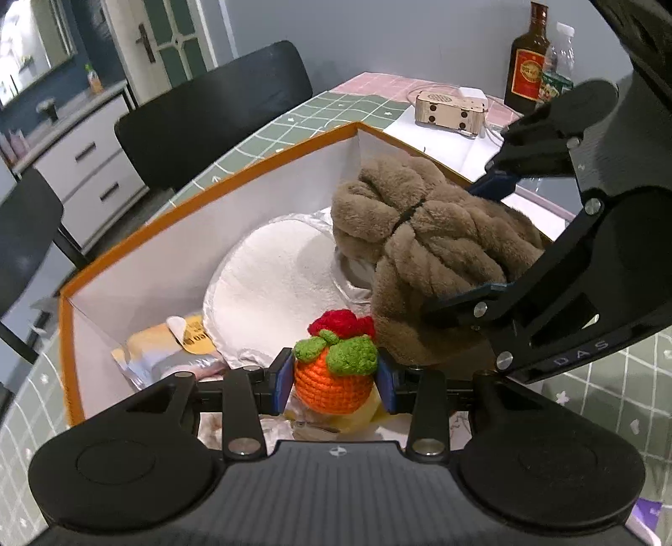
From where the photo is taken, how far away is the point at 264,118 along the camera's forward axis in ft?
1.865

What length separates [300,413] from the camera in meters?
0.182

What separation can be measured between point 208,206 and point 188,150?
36.8cm

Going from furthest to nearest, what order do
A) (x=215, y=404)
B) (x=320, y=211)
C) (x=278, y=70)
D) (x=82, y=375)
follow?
(x=278, y=70), (x=320, y=211), (x=82, y=375), (x=215, y=404)

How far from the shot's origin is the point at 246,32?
73.3cm

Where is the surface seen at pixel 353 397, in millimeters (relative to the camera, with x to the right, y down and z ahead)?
(7, 53, 134)

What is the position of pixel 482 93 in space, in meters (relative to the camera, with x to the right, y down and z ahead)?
(0.289, -0.370, 0.496)

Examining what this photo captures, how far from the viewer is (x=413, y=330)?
166mm

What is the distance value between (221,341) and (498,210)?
0.666ft

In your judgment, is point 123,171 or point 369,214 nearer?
point 369,214

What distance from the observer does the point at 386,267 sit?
0.167 m

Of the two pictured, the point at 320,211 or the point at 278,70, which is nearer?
the point at 320,211

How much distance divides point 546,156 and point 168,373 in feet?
0.835

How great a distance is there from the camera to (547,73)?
1.195 ft

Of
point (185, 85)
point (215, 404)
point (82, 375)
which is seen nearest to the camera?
point (215, 404)

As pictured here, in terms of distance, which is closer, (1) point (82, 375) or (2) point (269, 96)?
(1) point (82, 375)

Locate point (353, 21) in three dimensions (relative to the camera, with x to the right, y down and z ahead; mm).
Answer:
(40, -637, 577)

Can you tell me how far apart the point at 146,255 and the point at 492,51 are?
717 millimetres

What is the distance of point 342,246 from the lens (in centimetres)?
18.8

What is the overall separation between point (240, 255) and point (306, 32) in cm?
77.5

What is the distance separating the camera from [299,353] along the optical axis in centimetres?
13.7

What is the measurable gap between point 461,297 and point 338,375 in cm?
6.6

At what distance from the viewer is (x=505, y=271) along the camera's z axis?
0.476ft
